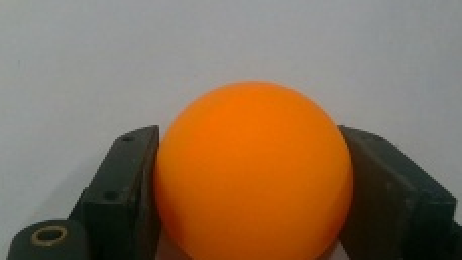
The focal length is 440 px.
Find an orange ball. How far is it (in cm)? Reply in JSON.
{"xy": [253, 170], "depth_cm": 7.7}
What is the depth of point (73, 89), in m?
0.127
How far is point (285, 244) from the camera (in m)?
0.078
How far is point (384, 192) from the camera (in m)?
0.080
